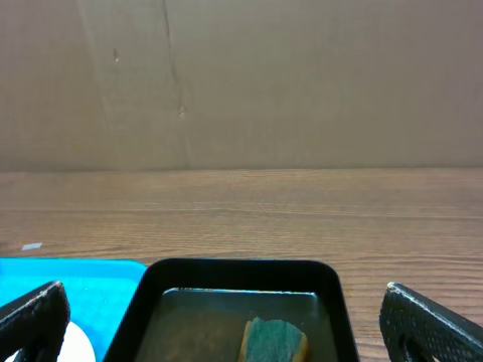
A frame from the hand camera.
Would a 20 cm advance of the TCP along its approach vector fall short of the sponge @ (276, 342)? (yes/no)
no
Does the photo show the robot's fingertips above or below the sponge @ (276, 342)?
above
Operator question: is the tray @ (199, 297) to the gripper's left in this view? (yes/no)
yes
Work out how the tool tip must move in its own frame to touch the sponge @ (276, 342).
right 4.1 cm, then down 14.9 cm, then forward 10.6 cm
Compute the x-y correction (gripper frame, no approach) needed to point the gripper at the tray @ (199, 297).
left 2.5 cm, then down 17.9 cm
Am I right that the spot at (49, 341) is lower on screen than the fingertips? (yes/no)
yes
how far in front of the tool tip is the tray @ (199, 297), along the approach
about 18.4 cm
